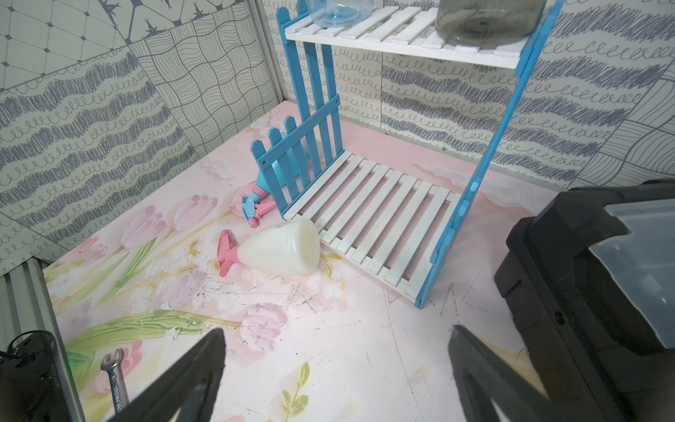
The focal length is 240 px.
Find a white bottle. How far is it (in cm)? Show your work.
Pixel: (281, 251)
Edges: (267, 227), (270, 273)
Size in pixels = √((270 - 267)² + (273 - 227)²) = 46 px
Actual size ≈ 6.8 cm
Distance from the camera = focal length × actual size / size in pixels = 240 × 6.8 / 46 = 35.5 cm
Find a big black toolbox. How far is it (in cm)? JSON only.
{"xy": [591, 292], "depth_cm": 19.9}
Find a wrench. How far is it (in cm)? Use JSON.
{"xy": [115, 380], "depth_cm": 33.3}
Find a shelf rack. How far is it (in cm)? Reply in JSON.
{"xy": [380, 219], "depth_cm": 42.3}
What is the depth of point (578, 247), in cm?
20.6
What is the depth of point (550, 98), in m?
0.387
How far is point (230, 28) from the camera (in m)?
0.633
